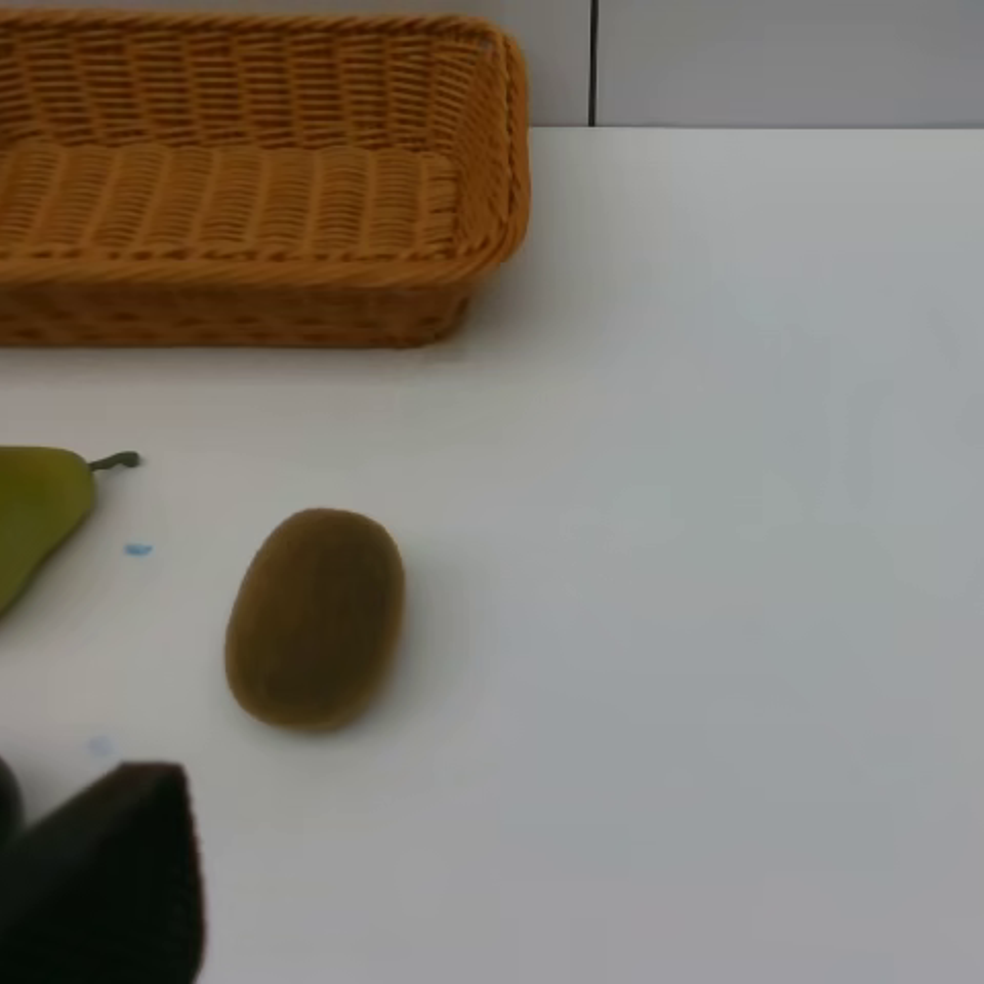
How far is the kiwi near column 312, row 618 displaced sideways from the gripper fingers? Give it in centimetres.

left by 11

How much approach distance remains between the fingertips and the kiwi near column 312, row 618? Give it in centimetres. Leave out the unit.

27

